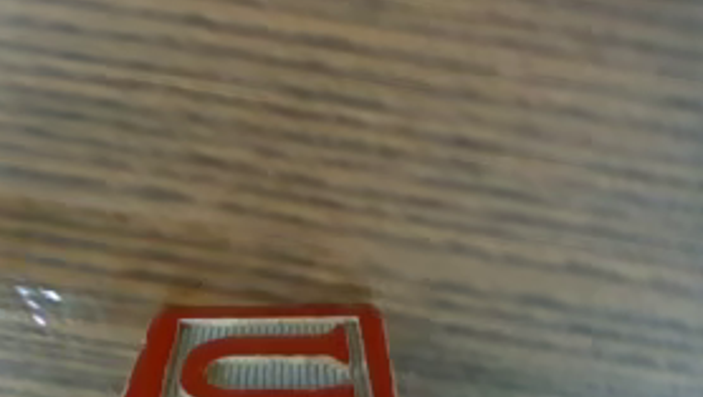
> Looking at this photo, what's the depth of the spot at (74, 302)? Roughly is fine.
Approximately 11 centimetres.
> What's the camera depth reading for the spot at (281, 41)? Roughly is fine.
I'd estimate 10 centimetres.
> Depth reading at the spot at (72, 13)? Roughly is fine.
I'd estimate 9 centimetres.
